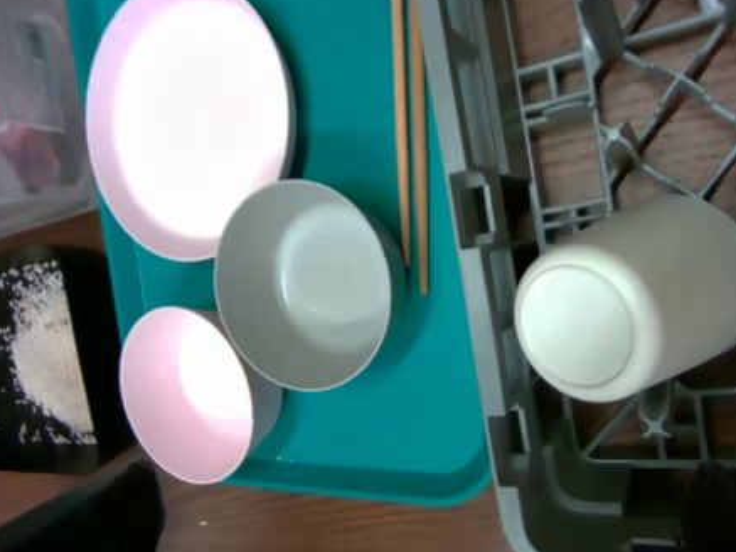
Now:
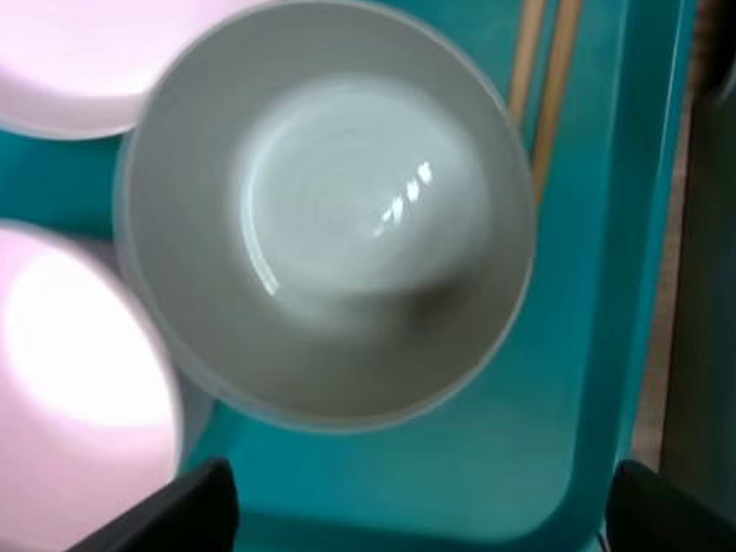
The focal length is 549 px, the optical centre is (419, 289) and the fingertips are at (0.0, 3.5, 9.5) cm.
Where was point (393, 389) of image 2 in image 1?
[340, 368]
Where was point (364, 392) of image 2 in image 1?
[331, 372]
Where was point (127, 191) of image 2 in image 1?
[214, 284]
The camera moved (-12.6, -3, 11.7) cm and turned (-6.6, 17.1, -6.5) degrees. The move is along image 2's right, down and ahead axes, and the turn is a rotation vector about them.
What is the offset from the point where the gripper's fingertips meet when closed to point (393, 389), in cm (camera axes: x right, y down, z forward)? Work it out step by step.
In image 1: (340, 368)
Lens distortion: small
Corrected for the turn = (340, 368) rotated by (6.6, -17.1, 6.5) degrees = (156, 288)
Shift in x = 156 - 393 = -237 px
Pixels from centre = 156 - 419 = -263 px
Depth = (focal length * move right - pixels from centre * move ahead) / shift = (549 * (-12.6) - (-263) * 11.7) / (-237) = (-6917.4 - (-3077.1)) / (-237) = -3840.3 / (-237) = 16.2 cm
Right of the camera = (x - centre x) * depth / focal length = (393 - 419) * 16.2 / 549 = -0.8 cm
Down from the camera = (y - centre y) * depth / focal length = (389 - 289) * 16.2 / 549 = 3.0 cm
Offset = (right, down, depth) - fingertips = (-0.8, 3.0, 16.2) - (0.0, 3.5, 9.5) = (-0.8, -0.5, 6.7) cm
Between the fingers? no
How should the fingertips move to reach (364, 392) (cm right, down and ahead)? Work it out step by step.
In image 1: (331, 372)
Lens distortion: small
Corrected for the turn = (331, 372) rotated by (6.6, -17.1, 6.5) degrees = (145, 292)
Shift in x = 145 - 364 = -219 px
Pixels from centre = 145 - 419 = -274 px
Depth = (focal length * move right - pixels from centre * move ahead) / shift = (549 * (-12.6) - (-274) * 11.7) / (-219) = (-6917.4 - (-3205.8)) / (-219) = -3711.6 / (-219) = 16.9 cm
Right of the camera = (x - centre x) * depth / focal length = (364 - 419) * 16.9 / 549 = -1.7 cm
Down from the camera = (y - centre y) * depth / focal length = (392 - 289) * 16.9 / 549 = 3.2 cm
Offset = (right, down, depth) - fingertips = (-1.7, 3.2, 16.9) - (0.0, 3.5, 9.5) = (-1.7, -0.3, 7.4) cm
Between the fingers? no
